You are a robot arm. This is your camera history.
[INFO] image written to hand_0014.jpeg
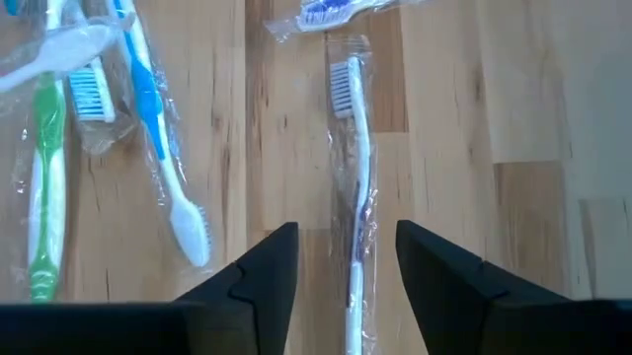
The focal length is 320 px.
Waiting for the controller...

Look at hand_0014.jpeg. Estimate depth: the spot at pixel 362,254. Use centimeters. around 16.1 centimeters
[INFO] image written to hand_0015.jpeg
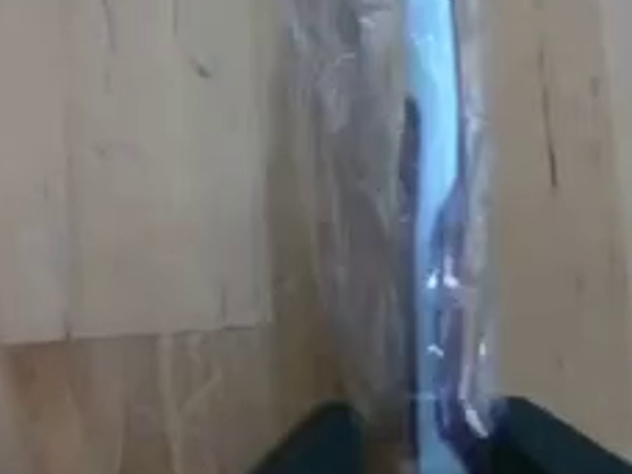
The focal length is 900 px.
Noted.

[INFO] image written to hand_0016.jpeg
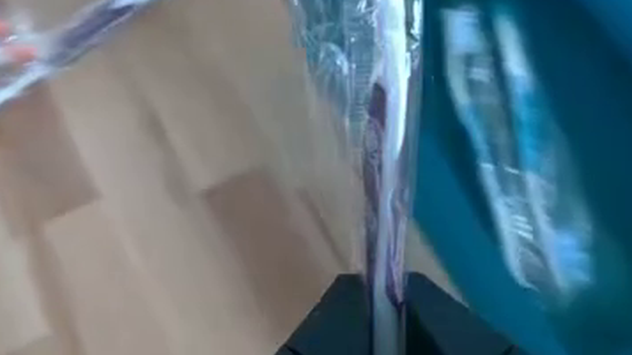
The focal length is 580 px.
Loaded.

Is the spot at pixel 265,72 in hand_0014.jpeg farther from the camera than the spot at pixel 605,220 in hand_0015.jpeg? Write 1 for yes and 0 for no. 1
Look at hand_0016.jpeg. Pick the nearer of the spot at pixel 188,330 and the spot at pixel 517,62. the spot at pixel 188,330
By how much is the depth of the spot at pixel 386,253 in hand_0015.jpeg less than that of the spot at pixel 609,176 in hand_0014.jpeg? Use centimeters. 6.0 centimeters
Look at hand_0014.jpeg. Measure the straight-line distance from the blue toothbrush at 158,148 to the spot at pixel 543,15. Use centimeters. around 21.9 centimeters
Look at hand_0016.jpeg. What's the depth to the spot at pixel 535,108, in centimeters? around 31.8 centimeters
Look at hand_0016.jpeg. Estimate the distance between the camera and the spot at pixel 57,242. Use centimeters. around 27.0 centimeters
